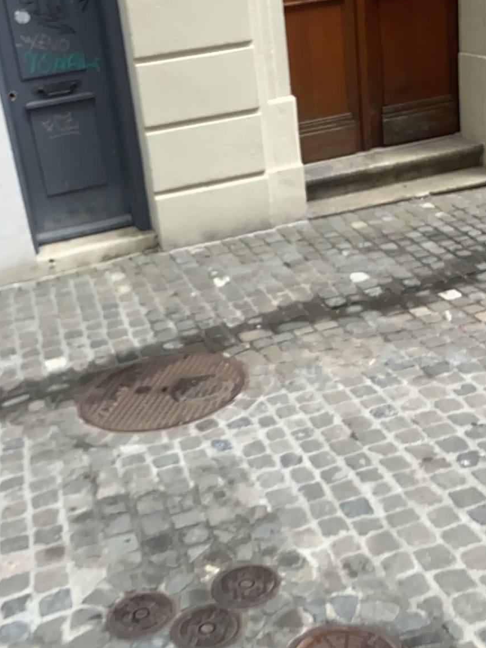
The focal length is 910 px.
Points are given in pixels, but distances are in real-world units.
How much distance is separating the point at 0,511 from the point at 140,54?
2714 millimetres

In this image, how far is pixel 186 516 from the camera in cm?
287

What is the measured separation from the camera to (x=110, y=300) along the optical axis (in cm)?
471

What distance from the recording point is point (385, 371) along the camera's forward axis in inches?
142

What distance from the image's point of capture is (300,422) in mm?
3335

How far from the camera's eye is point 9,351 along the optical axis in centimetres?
433

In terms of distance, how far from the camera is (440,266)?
460cm

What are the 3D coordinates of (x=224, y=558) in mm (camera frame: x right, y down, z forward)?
(-52, 666, 2639)

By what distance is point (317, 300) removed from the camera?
437cm

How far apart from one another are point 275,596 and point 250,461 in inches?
28.5

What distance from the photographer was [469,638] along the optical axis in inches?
86.6

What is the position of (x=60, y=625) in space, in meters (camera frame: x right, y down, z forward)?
(-0.49, 0.80, 2.46)

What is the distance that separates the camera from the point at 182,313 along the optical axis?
4470 mm

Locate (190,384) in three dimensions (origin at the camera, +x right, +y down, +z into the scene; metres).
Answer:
(-0.22, 0.25, 3.78)

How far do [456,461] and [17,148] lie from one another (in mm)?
3069
